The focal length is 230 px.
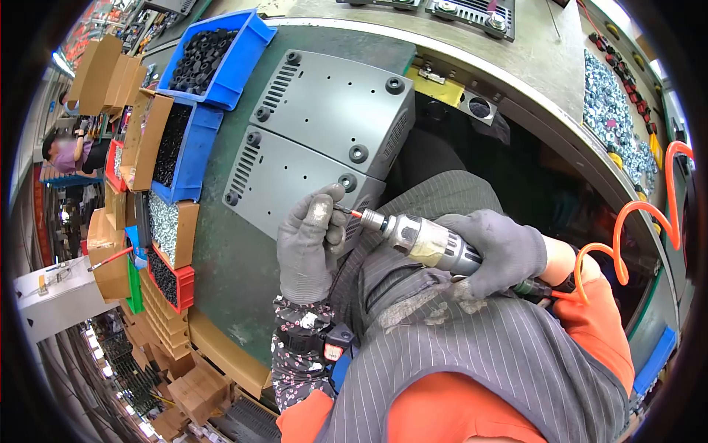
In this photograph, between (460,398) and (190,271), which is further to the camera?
(190,271)

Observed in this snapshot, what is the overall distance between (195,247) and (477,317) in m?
0.567

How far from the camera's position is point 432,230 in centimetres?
20.4

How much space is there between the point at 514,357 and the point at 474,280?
9.4 centimetres

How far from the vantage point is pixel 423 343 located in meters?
0.193

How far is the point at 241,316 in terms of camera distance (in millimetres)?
420

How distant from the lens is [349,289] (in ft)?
1.546

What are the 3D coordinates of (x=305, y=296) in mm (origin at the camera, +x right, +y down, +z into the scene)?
(-54, 72, 230)

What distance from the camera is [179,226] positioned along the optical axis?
37.2 centimetres

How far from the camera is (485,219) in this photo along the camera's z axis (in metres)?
0.196

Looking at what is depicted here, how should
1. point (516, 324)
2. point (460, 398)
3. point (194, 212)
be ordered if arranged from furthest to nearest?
point (194, 212)
point (516, 324)
point (460, 398)

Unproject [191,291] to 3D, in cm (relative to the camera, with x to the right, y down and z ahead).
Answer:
(-42.8, 16.3, 45.9)

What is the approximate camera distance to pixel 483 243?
19.1 centimetres

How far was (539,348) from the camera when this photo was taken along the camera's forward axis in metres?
0.140

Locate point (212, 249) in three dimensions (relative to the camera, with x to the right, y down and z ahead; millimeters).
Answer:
(-306, 46, 415)

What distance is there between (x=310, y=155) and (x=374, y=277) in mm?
233

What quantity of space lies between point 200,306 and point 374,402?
1.699 feet

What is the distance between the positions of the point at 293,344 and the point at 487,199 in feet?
1.464

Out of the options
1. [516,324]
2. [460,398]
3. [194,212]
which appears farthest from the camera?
[194,212]

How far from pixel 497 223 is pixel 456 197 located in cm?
23.1

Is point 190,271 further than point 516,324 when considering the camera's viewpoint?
Yes

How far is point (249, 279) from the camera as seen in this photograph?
38.9 cm

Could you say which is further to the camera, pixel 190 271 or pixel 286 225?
pixel 190 271
